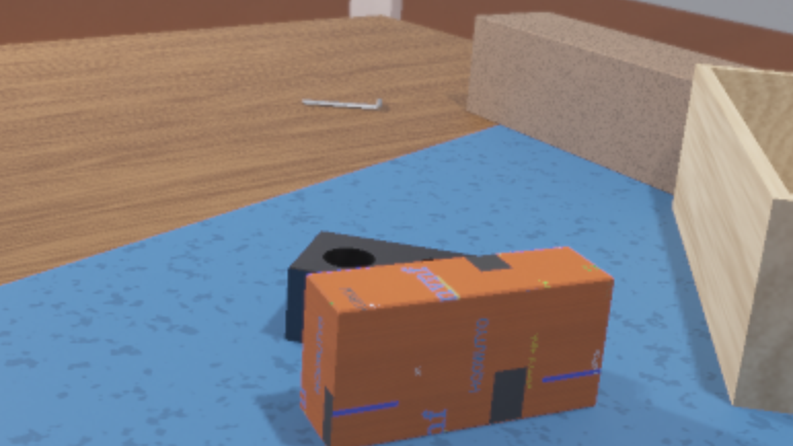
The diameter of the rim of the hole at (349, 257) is 0.022 m.
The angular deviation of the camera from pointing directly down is 69°.
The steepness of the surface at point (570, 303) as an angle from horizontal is 90°.
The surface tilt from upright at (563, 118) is 0°.
